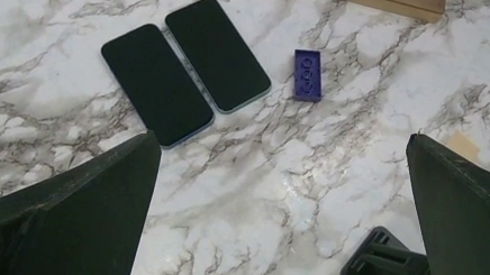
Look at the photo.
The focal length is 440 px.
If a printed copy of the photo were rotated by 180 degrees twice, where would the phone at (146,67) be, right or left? left
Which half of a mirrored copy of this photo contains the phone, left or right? right
